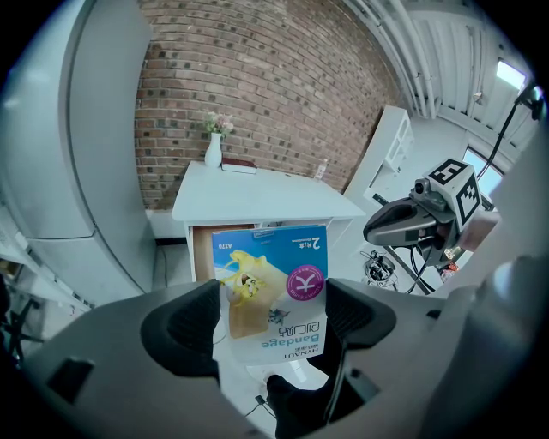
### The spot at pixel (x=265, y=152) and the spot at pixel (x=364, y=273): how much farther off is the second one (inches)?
About 20.9 inches further away.

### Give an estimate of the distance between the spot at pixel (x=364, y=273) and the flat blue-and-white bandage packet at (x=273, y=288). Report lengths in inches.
80.4 inches or so.

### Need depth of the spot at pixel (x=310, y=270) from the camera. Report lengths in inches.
Depth: 3.4 inches.

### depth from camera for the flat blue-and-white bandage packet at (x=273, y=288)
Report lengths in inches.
It's roughly 3.2 inches from the lens.

